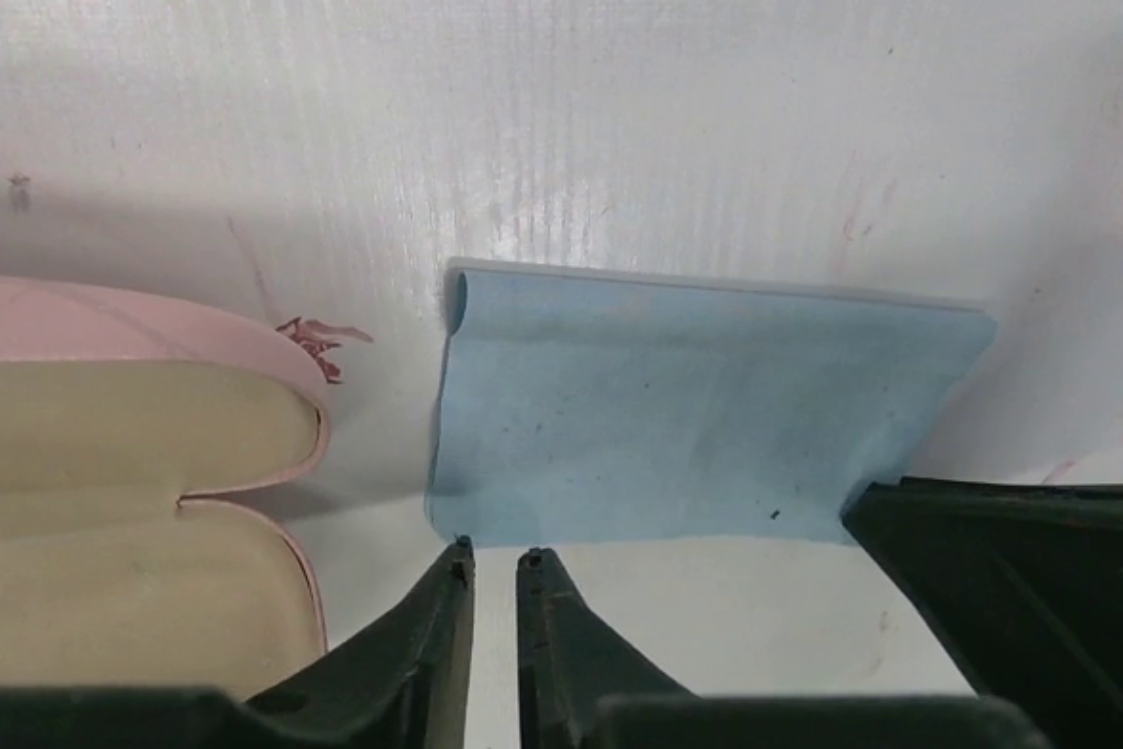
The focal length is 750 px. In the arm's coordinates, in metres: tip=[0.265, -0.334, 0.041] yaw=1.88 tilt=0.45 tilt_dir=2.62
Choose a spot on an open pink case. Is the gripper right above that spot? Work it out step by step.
Open pink case: pixel (92, 480)
Where the gripper would land: (469, 494)
Error right in the picture: about -0.070 m
Error up in the picture: about 0.024 m
Picture right, in the arm's axes = (cos(yaw), sin(yaw)) = (cos(1.88), sin(1.88)) = (-0.304, 0.953)
Picture up, in the arm's axes = (-sin(yaw), cos(yaw)) = (-0.953, -0.304)
Move = error right * picture right + error up * picture up = -0.070 * (-0.304, 0.953) + 0.024 * (-0.953, -0.304) = (-0.002, -0.074) m
New position = tip + move = (0.265, -0.334) + (-0.002, -0.074) = (0.263, -0.408) m
Length of the move = sqrt((-0.002)^2 + (-0.074)^2) = 0.074 m
Lined up (within 0.02 m)? 0.074 >= 0.02, so no
